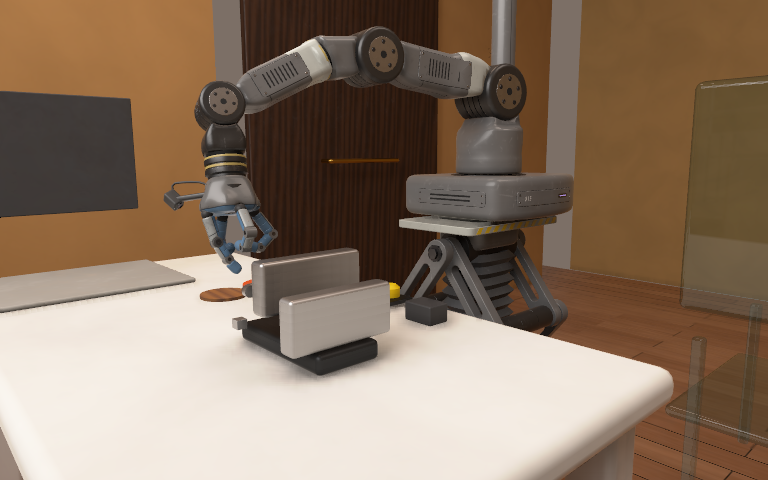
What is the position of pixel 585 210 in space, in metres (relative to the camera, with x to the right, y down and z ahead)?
(1.793, -0.262, 4.947)

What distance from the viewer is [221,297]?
104.6 centimetres

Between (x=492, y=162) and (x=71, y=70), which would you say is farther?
(x=71, y=70)

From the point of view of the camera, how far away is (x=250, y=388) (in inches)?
25.59

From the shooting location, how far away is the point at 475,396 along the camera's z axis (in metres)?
0.62

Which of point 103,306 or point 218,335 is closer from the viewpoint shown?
point 218,335

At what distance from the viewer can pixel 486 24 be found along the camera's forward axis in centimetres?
382.1

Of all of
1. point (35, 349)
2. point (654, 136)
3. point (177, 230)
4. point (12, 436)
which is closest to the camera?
point (12, 436)

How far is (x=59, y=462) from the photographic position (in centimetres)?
49.5

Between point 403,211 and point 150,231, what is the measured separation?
1.52 m

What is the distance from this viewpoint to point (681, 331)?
3310mm

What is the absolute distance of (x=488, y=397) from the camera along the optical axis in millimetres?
622

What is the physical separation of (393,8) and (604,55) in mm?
2328

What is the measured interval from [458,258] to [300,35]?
214.5cm

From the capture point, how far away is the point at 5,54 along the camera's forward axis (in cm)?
204.7

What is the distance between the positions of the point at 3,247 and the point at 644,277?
4402 mm

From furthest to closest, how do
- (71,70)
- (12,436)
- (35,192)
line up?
1. (71,70)
2. (35,192)
3. (12,436)

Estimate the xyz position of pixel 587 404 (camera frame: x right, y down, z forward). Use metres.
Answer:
(0.221, 0.178, 0.603)

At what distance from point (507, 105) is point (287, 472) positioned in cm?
78.8

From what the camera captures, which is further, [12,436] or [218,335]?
[218,335]

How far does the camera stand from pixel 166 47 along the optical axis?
2425mm

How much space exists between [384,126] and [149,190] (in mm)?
1392

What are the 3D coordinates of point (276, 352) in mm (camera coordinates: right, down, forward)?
(-144, 151, 746)
